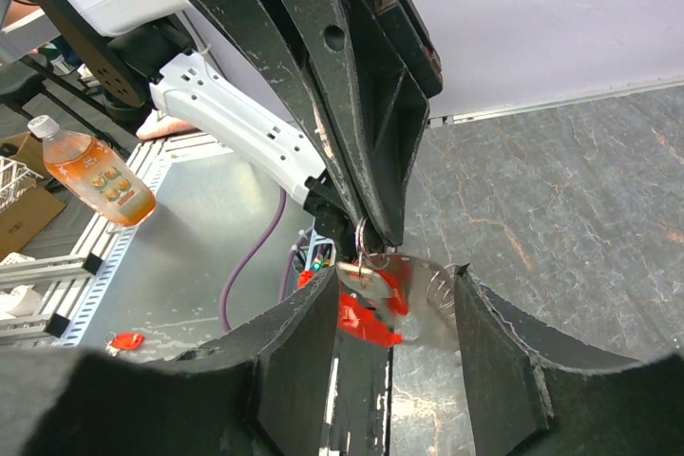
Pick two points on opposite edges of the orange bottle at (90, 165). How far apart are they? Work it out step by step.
Actual span ~ 8.8 cm
Edges: (70, 190), (108, 146)
Span in the image = sqrt((108 - 70)**2 + (190 - 146)**2) = 58 px
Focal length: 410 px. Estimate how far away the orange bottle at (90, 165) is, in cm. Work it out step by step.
Depth = focal length * actual span / span in the image = 410 * 8.8 / 58 = 62.2 cm
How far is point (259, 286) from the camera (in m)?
0.57
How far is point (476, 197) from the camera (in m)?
0.57
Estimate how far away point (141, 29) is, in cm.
41.2
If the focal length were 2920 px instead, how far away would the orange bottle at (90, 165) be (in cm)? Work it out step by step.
Depth = focal length * actual span / span in the image = 2920 * 8.8 / 58 = 443.0 cm
